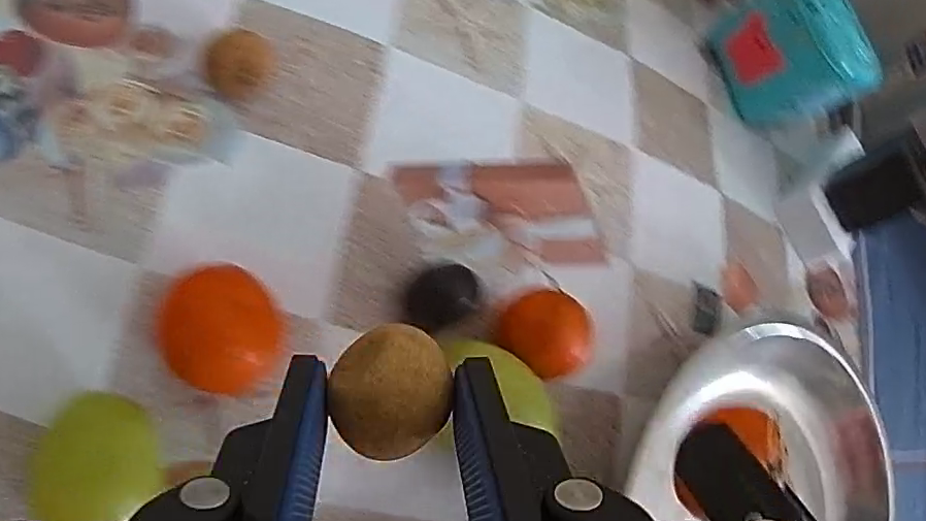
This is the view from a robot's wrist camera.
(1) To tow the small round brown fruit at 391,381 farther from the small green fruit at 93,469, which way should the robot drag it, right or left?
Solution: Right
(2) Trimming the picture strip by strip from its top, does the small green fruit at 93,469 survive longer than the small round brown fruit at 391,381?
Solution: Yes
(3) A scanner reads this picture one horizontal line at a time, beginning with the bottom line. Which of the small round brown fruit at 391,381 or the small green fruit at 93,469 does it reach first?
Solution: The small green fruit
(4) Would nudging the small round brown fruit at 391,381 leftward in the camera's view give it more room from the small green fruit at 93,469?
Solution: No
